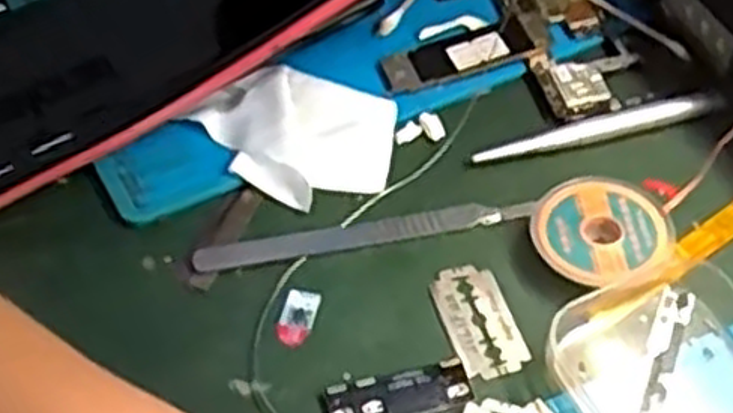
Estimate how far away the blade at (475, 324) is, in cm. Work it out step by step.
Edge pixels: (451, 268), (504, 377)
True size across the line of sight ≈ 3.9 cm
Size in pixels = sqrt((504 - 451)^2 + (377 - 268)^2) = 121 px
Focal length ≈ 1000 px
Depth = focal length * true size / size in pixels = 1000 * 3.9 / 121 = 32.2 cm
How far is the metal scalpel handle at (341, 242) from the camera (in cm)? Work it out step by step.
Edge pixels: (188, 264), (534, 206)
True size across the line of sight ≈ 11.8 cm
Size in pixels = sqrt((534 - 188)^2 + (264 - 206)^2) = 351 px
Depth = focal length * true size / size in pixels = 1000 * 11.8 / 351 = 33.6 cm
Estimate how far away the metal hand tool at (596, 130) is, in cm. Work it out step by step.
Edge pixels: (468, 162), (722, 99)
True size across the line of sight ≈ 9.4 cm
Size in pixels = sqrt((722 - 468)^2 + (162 - 99)^2) = 262 px
Depth = focal length * true size / size in pixels = 1000 * 9.4 / 262 = 35.9 cm
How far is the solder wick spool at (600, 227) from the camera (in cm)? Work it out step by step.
Edge pixels: (529, 234), (673, 234)
True size across the line of sight ≈ 4.8 cm
Size in pixels = 673 - 529 = 144 px
Depth = focal length * true size / size in pixels = 1000 * 4.8 / 144 = 33.3 cm
